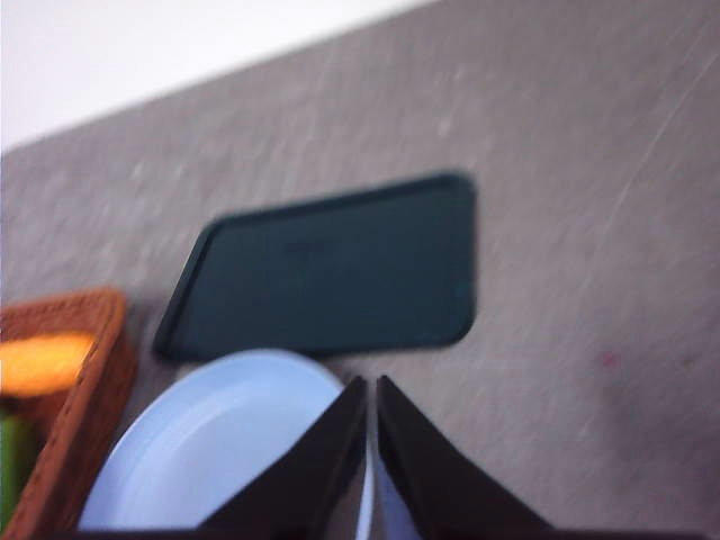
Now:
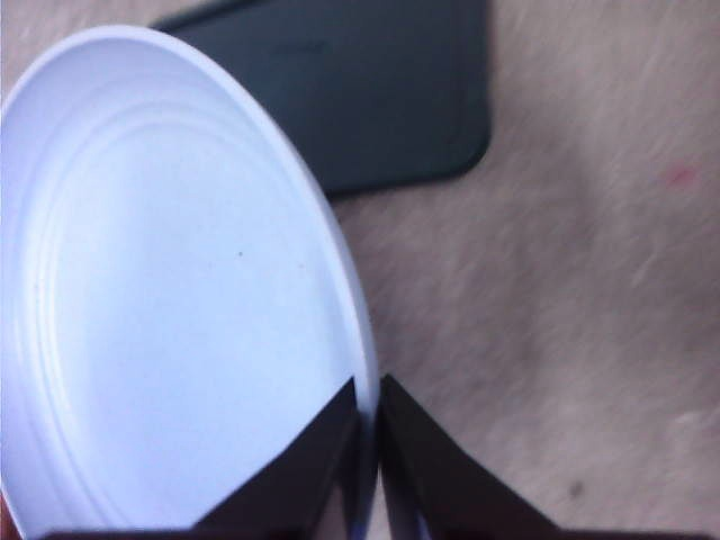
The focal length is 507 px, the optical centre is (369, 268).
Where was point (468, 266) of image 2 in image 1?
[452, 416]
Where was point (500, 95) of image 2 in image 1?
[480, 292]
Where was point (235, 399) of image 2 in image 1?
hidden
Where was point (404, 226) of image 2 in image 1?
[403, 381]
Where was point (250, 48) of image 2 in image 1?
[294, 240]
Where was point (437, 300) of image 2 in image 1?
hidden
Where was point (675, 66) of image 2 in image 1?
[602, 287]
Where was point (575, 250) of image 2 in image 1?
[535, 409]
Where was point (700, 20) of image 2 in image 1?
[618, 259]
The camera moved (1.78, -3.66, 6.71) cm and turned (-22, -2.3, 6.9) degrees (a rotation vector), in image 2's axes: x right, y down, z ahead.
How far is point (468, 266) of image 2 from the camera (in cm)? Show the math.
Same point in image 1: (452, 416)
Lens distortion: small
With the camera's turn undone = (452, 416) rotated by (22, 2.3, -6.9) degrees = (475, 206)
Disparity in y = 206 - 266 = -60 px
Pixels from centre = 206 - 268 = -62 px
Depth = (focal length * move down - pixels from centre * move ahead) / disparity = (507 * (-3.66) - (-62) * 6.71) / (-60) = (-1855.62 - (-416.02)) / (-60) = -1439.6 / (-60) = 24.0 cm
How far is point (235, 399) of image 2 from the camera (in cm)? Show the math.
Same point in image 1: hidden, so can't triangulate
Estimated depth: about 16.2 cm
